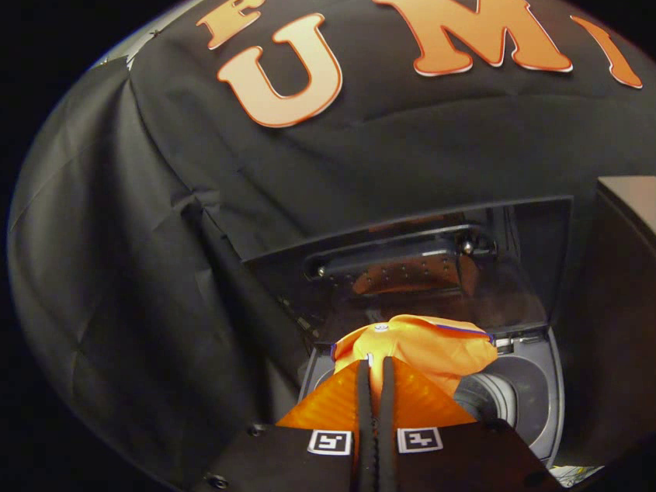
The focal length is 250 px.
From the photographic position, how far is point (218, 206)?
724 millimetres

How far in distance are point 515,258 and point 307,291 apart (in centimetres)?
25.3

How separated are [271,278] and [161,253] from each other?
19.75 inches

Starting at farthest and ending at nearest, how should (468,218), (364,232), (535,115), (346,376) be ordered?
1. (535,115)
2. (364,232)
3. (468,218)
4. (346,376)

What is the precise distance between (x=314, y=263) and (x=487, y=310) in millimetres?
219

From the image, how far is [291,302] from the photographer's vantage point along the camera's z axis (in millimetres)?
355

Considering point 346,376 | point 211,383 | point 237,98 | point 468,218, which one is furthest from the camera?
point 211,383

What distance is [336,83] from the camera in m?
0.454

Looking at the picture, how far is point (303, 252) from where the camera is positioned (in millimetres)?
291

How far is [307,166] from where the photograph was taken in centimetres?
64.9

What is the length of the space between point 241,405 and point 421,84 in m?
1.165

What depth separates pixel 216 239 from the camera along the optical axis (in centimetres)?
74.0

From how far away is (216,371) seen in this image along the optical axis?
669 millimetres

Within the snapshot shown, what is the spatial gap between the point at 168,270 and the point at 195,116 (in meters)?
0.525

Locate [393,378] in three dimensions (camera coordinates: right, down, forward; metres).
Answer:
(0.029, 0.074, 0.105)

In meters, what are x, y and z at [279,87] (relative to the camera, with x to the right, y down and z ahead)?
(-0.140, -0.439, 0.495)

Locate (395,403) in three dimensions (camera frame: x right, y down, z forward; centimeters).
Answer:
(2.5, 7.6, 8.5)

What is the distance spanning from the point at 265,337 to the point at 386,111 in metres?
0.886

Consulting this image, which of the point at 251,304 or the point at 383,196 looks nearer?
the point at 383,196

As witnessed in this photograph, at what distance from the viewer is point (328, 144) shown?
0.584 metres

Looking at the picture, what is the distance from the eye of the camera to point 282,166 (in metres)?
0.673

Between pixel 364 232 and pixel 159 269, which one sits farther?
pixel 159 269

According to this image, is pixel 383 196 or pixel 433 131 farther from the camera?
pixel 383 196
